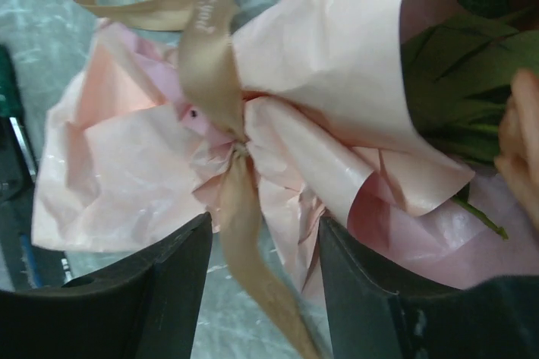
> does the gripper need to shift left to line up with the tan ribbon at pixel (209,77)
Yes
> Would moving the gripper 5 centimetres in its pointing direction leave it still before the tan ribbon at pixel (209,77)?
No
